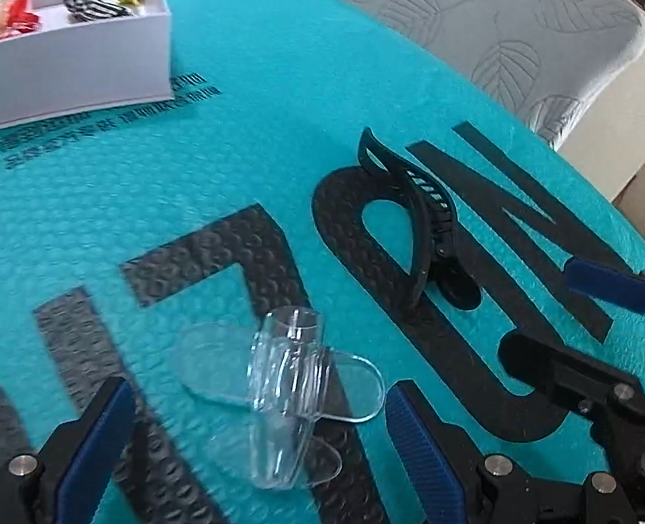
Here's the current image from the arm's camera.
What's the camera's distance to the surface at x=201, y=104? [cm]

about 22.1 cm

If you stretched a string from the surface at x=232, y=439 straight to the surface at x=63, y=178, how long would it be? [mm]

about 145 mm

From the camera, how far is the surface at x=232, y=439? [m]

about 0.122 m

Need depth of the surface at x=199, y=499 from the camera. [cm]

about 10.7 cm

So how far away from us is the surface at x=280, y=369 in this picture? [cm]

about 12.7 cm

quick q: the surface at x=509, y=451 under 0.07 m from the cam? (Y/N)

N

